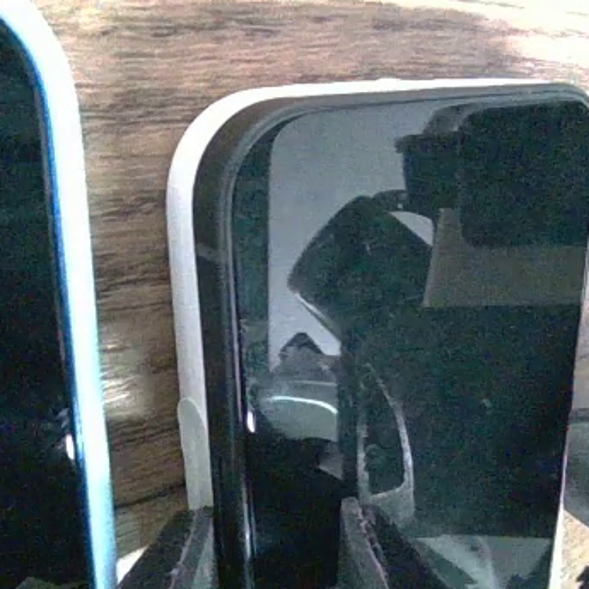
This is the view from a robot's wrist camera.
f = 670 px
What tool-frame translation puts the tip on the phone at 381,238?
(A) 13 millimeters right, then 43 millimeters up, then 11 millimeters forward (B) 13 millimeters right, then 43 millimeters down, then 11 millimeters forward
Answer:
A
